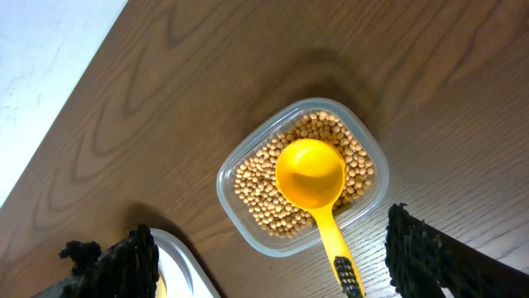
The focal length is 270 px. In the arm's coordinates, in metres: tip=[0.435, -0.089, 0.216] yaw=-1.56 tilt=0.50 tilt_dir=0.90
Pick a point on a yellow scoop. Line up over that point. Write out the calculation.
Yellow scoop: at (311, 164)
Spot straight below the gripper: (331, 167)
Offset right in the image ≈ -0.019 m
Offset up in the image ≈ 0.001 m
Image right, in the arm's axes = (cos(yaw), sin(yaw)) = (cos(-1.56), sin(-1.56)) = (0.011, -1.000)
Image up, in the arm's axes = (-sin(yaw), cos(yaw)) = (1.000, 0.011)
Move = offset right × image right + offset up × image up = -0.019 × (0.011, -1.000) + 0.001 × (1.000, 0.011) = (0.001, 0.019) m
New position = tip + move = (0.435, -0.089) + (0.001, 0.019) = (0.436, -0.070) m
Length of the move = √(0.001² + 0.019²) = 0.019 m
Lined up before the move (within 0.02 m)? 0.019 < 0.02, so yes
